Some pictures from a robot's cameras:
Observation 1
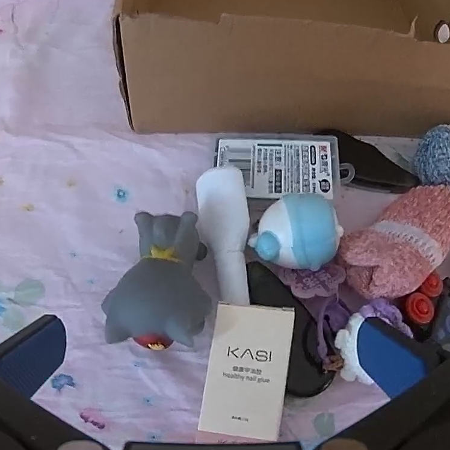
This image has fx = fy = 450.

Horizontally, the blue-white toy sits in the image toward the right.
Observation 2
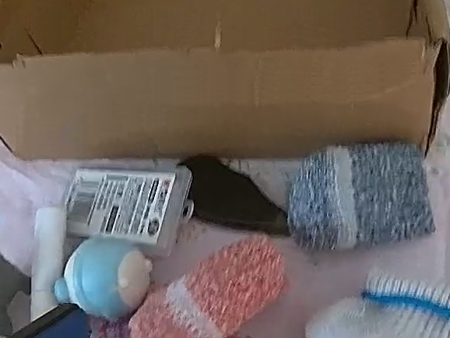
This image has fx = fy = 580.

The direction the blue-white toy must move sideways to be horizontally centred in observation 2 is right.
